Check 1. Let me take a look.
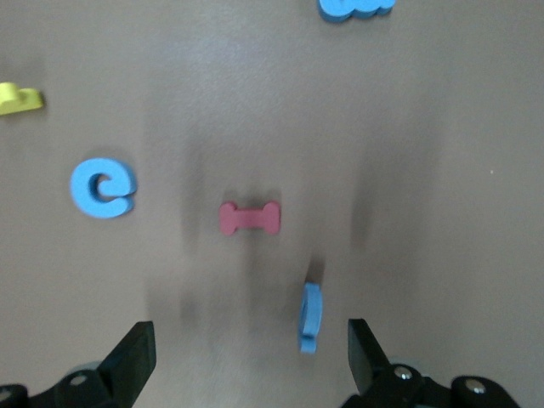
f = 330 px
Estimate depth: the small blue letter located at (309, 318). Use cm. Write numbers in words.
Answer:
Seventeen centimetres.
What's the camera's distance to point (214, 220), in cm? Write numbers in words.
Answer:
Eighteen centimetres.
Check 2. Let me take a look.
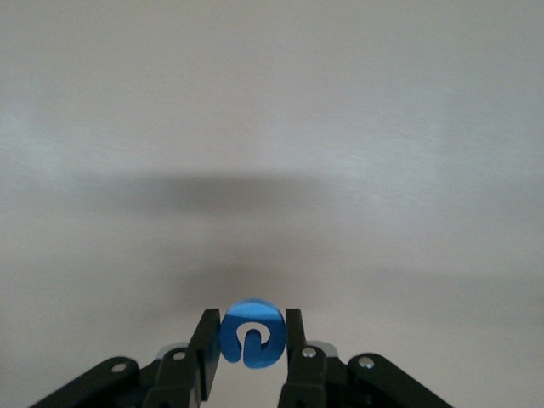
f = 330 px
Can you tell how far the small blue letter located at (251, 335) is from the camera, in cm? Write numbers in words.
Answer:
Fifteen centimetres.
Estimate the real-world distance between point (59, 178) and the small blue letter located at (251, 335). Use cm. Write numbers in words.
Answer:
Twenty-two centimetres.
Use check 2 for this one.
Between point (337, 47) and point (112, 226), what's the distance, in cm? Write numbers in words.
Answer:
Twenty-two centimetres.
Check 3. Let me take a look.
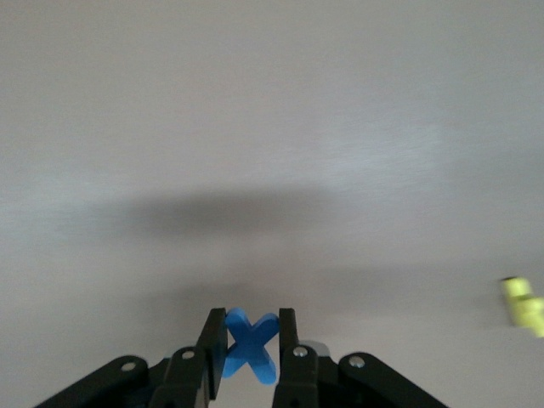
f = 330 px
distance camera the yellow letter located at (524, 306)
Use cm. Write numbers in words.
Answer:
Twenty-one centimetres.
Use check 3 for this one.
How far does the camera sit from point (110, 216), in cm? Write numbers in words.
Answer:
Twenty-three centimetres.
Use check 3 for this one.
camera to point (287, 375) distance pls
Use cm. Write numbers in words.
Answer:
Ten centimetres.
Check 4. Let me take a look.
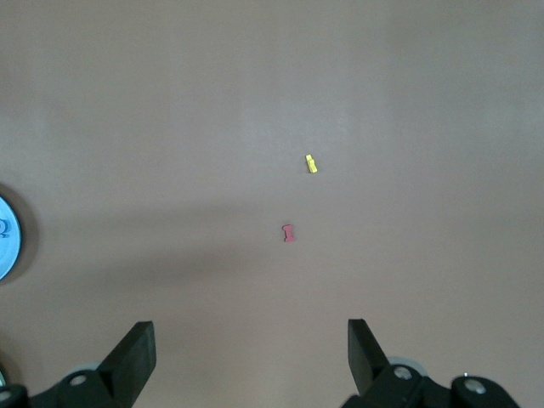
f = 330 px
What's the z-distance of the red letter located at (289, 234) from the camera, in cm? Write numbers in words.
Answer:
Sixty-three centimetres.
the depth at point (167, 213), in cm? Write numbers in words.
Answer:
Sixty centimetres.
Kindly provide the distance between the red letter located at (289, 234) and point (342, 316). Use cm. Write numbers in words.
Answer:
Twenty centimetres.
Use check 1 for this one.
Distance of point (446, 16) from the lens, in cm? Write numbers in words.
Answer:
Seventeen centimetres.
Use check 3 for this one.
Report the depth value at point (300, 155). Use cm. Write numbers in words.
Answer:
Twenty-two centimetres.
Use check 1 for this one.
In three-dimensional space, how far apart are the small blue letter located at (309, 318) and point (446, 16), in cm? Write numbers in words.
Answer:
Seventeen centimetres.
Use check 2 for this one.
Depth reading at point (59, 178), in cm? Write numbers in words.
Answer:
Twenty-six centimetres.
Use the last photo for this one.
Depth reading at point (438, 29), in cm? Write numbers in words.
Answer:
Sixty-one centimetres.
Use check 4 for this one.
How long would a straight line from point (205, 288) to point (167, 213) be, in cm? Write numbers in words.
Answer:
Sixteen centimetres.
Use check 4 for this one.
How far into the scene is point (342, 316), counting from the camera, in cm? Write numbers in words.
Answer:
Sixty-six centimetres.
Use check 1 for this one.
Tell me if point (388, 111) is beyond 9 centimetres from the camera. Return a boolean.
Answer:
True
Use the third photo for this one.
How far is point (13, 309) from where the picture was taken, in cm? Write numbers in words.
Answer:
Twenty-four centimetres.
